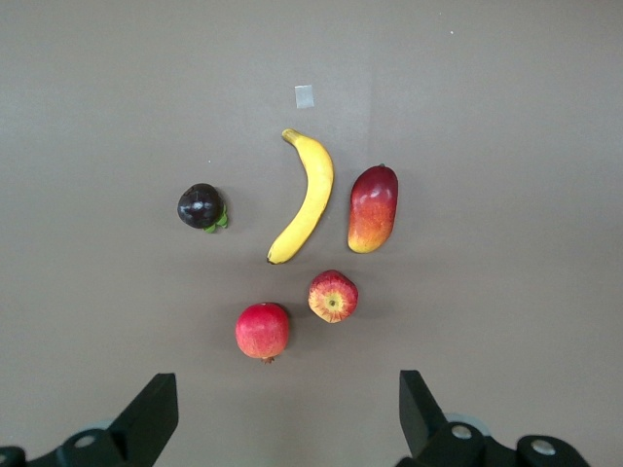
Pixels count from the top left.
<question>Is the apple at (333, 295) too wide to grasp if the fingers open to 140 millimeters? Format: JSON</question>
<answer>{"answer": false}</answer>
<question>In this photo, which way must the banana at (308, 195) travel vertically to reach the apple at (333, 295): up or down? Format: JSON</question>
<answer>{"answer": "down"}</answer>
